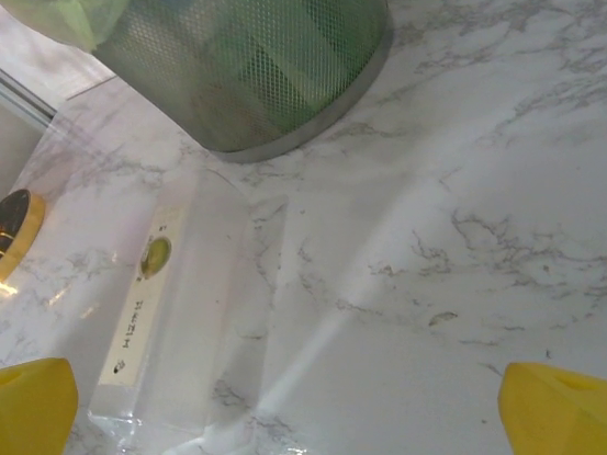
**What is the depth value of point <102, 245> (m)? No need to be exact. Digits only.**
0.44

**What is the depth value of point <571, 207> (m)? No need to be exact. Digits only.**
0.22

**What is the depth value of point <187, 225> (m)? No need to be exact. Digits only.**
0.29

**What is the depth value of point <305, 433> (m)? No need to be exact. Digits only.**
0.23

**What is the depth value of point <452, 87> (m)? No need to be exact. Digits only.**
0.30

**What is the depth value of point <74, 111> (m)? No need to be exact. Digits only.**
0.70

